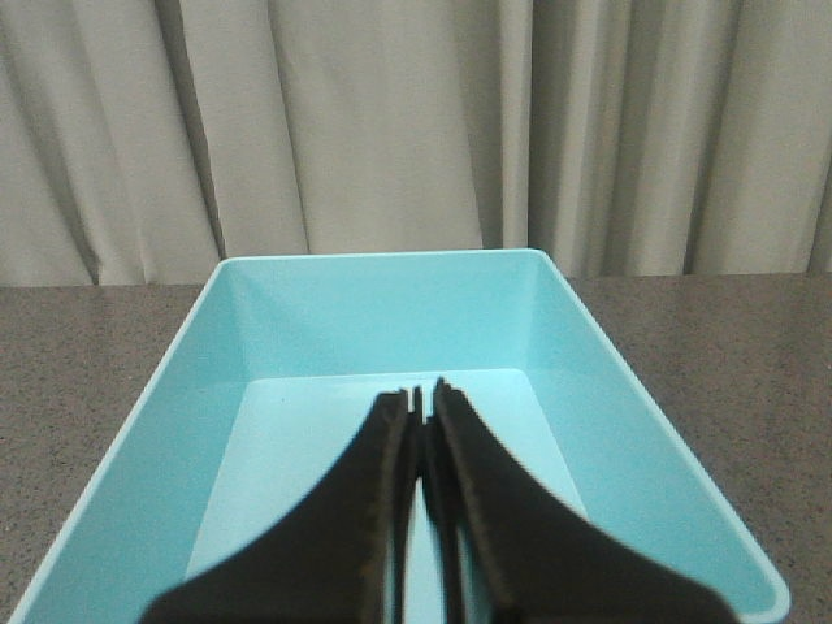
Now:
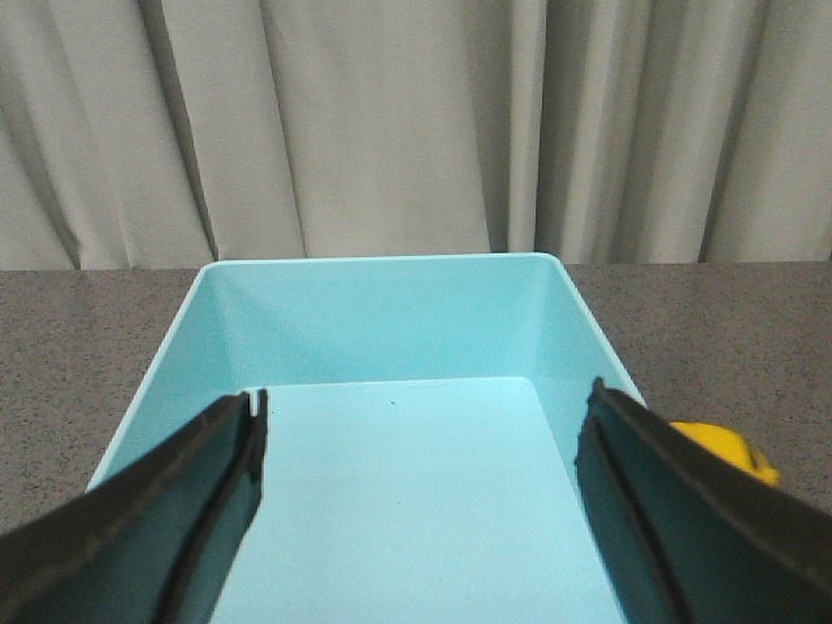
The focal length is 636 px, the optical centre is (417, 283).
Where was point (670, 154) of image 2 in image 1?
[652, 172]
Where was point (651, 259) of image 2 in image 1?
[639, 273]
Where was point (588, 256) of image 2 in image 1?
[579, 267]
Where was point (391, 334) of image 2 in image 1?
[394, 327]
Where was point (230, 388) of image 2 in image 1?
[243, 379]
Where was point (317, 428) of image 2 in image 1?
[325, 412]
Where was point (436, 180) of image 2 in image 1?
[434, 197]
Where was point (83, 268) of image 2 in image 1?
[102, 283]
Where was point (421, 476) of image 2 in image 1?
hidden
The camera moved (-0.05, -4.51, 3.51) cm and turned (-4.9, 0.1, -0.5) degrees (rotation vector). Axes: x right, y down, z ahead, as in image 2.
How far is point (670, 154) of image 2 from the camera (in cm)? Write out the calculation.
Same point in image 1: (652, 172)
Lens distortion: small
Corrected for the turn = (652, 172) rotated by (4.9, -0.1, 0.5) degrees = (656, 117)
Parallax in y = 117 - 154 = -37 px
Pixels from centre = 117 - 283 = -166 px
Depth = (focal length × move down - pixels from centre × move ahead) / parallax = (636 × (-4.51) - (-166) × 3.51) / (-37) = (-2868.36 - (-582.66)) / (-37) = -2285.7 / (-37) = 61.8 cm
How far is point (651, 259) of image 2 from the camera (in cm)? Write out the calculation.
Same point in image 1: (639, 273)
Lens distortion: small
Corrected for the turn = (639, 273) rotated by (4.9, -0.1, 0.5) degrees = (639, 220)
Parallax in y = 220 - 259 = -39 px
Pixels from centre = 220 - 283 = -63 px
Depth = (focal length × move down - pixels from centre × move ahead) / parallax = (636 × (-4.51) - (-63) × 3.51) / (-39) = (-2868.36 - (-221.13)) / (-39) = -2647.23 / (-39) = 67.9 cm
